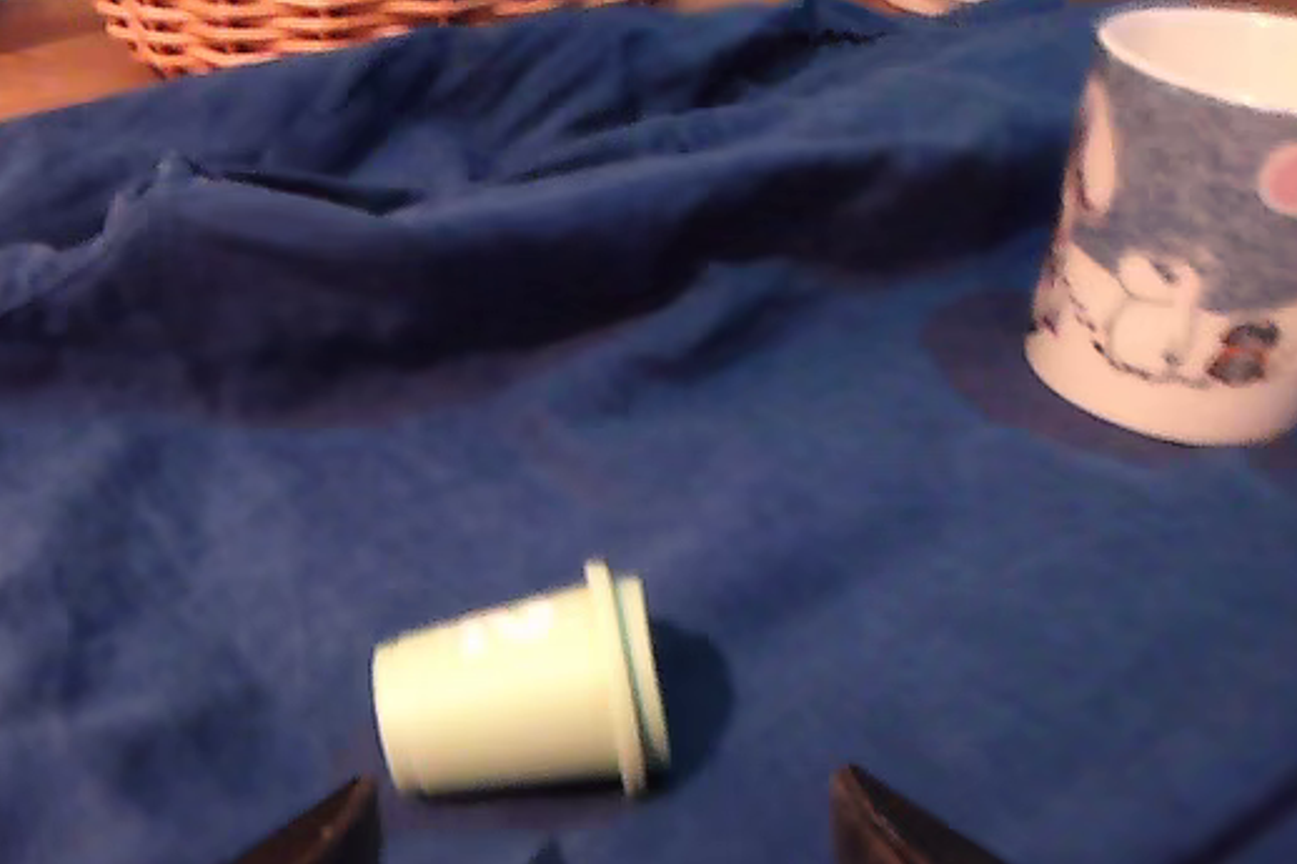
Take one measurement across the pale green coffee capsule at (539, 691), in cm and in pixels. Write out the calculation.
Real span ~ 4.3 cm
Endpoints: (376, 721), (657, 671)
Span in pixels = sqrt((657 - 376)**2 + (721 - 671)**2) = 285 px
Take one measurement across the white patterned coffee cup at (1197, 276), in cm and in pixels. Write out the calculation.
Real span ~ 11.1 cm
Endpoints: (1165, 440), (1251, 10)
Span in pixels = sqrt((1251 - 1165)**2 + (440 - 10)**2) = 439 px
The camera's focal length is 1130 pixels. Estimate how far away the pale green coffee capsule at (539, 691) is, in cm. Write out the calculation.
Distance = focal length * real span / span in pixels = 1130 * 4.3 / 285 = 17.0 cm
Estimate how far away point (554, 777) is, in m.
0.17
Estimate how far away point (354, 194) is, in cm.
27.3
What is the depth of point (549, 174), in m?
0.29
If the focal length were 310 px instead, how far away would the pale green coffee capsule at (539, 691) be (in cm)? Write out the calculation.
Distance = focal length * real span / span in pixels = 310 * 4.3 / 285 = 4.7 cm
